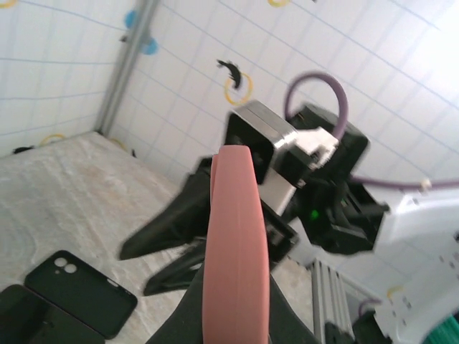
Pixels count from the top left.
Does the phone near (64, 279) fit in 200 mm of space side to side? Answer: yes
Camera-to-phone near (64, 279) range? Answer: ~407 mm
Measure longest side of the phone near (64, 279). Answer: ~150 mm
